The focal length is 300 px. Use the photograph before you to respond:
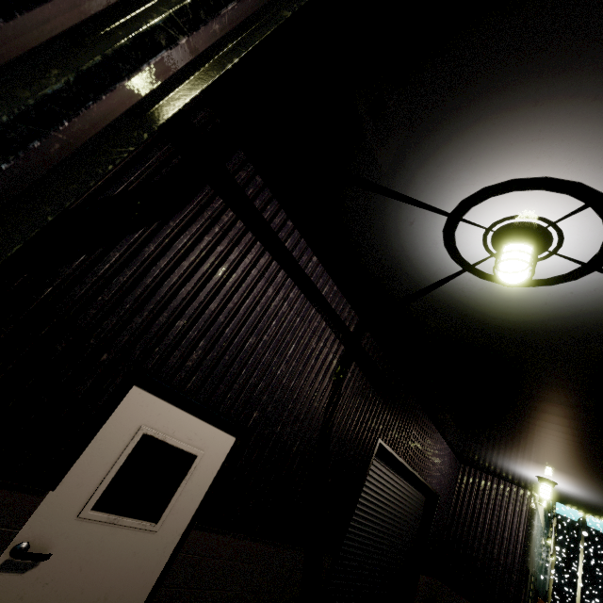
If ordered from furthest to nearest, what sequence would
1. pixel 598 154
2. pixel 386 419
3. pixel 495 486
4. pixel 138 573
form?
1. pixel 495 486
2. pixel 386 419
3. pixel 138 573
4. pixel 598 154

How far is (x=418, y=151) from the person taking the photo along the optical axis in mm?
2383

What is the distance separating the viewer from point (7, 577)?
2.20 metres

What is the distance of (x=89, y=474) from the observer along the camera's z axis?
8.30 ft

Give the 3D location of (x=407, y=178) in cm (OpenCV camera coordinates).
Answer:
(92, -107, 262)

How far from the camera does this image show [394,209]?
2.96 m

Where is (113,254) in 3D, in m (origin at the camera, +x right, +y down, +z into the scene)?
(-1.54, -0.38, 2.47)

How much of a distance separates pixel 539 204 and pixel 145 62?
105 inches

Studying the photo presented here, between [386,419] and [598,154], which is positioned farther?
[386,419]

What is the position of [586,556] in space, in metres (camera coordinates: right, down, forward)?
(46.76, 41.82, 49.47)

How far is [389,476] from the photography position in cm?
712

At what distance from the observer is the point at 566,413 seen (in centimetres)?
451

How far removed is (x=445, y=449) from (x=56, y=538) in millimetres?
9561

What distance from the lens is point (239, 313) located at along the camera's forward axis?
3402mm

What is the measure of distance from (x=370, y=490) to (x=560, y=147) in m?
6.81

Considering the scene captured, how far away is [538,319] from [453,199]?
1779mm

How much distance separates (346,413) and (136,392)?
343cm

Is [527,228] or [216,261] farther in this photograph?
[216,261]

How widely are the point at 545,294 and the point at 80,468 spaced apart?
4.46 metres

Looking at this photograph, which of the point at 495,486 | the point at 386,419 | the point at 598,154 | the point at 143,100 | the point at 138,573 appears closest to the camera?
the point at 143,100

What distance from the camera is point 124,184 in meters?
2.49

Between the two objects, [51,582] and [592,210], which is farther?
[51,582]

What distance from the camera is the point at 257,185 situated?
3.46 m
